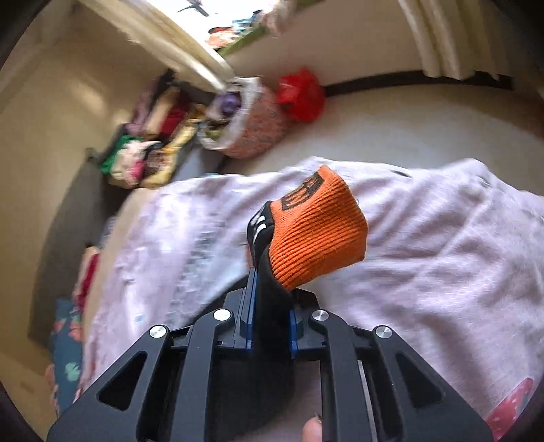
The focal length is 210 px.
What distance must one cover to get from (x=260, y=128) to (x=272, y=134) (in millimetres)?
89

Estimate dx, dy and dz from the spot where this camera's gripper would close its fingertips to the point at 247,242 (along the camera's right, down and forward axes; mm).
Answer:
(-23, -18, 68)

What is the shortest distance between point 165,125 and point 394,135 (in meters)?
1.439

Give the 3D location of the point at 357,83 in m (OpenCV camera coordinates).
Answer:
(0.542, -0.870, 1.004)

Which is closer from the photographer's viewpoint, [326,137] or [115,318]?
[115,318]

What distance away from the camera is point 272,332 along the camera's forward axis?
0.085 metres

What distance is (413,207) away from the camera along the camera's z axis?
11.8 centimetres

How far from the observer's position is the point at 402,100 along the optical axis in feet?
2.686

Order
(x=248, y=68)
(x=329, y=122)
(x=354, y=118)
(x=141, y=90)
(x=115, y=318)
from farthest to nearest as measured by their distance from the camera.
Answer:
(x=141, y=90)
(x=248, y=68)
(x=329, y=122)
(x=354, y=118)
(x=115, y=318)

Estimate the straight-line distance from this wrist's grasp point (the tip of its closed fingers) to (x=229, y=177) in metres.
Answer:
0.196

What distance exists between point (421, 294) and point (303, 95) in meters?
1.238

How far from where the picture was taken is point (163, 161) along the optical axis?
1253 millimetres

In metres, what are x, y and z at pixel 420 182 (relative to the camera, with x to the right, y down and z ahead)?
(0.108, -0.030, 0.120)

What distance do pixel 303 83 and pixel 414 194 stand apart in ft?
3.962

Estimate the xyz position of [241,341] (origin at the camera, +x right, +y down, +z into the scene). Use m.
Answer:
(-0.010, 0.040, 0.063)

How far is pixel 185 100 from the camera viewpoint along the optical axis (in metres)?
1.336

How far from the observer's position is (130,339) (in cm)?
26.6

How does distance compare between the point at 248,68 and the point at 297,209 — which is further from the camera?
the point at 248,68

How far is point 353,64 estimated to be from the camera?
2.916 ft

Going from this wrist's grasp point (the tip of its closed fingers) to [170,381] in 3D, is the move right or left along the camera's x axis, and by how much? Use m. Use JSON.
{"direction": "left", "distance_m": 0.034}

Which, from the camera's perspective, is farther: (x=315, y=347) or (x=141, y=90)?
(x=141, y=90)

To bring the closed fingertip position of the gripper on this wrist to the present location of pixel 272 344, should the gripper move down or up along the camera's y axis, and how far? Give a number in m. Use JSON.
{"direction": "down", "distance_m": 0.020}

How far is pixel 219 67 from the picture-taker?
1.140 metres

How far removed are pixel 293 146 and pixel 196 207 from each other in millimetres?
956

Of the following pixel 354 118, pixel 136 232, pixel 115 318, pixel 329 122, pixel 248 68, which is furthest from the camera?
pixel 248 68

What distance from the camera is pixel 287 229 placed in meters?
0.085

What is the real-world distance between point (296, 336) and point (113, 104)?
8.430 feet
